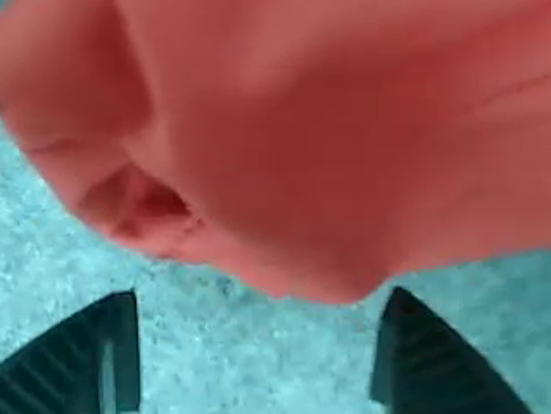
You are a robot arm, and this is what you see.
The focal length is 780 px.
distance from camera to pixel x=439, y=256 in cm? -> 14.9 cm
How far into the scene is pixel x=237, y=313, counting from the camera in cm? -> 17.0 cm
What's the z-distance of pixel x=50, y=276 from the camera in cm? -> 16.5 cm
